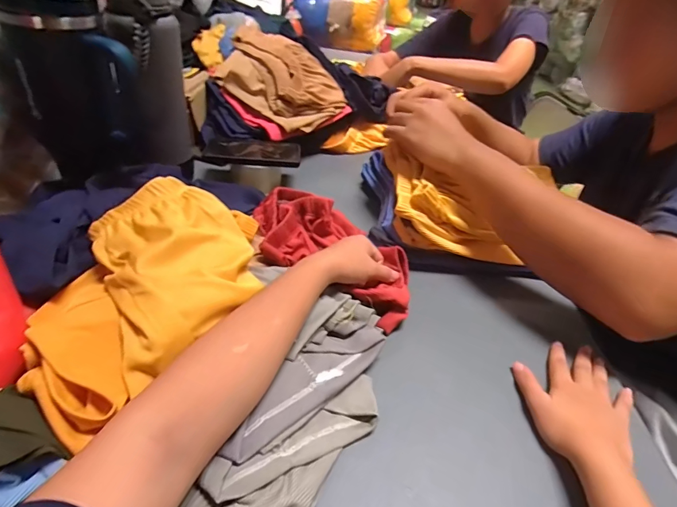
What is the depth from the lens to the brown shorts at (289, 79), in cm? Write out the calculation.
Edge pixels: (235, 32), (350, 111)
Real size across the line of sight ≈ 25.8 cm
Size in the image = √((350 − 235)² + (111 − 32)²) = 140 px
Focal length ≈ 390 px
Depth = focal length × real size / size in the image = 390 × 25.8 / 140 = 71.9 cm
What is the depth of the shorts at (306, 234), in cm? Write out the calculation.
Edge pixels: (254, 209), (409, 303)
Real size across the line of sight ≈ 22.1 cm
Size in the image = √((409 − 254)² + (303 − 209)²) = 181 px
Depth = focal length × real size / size in the image = 390 × 22.1 / 181 = 47.6 cm
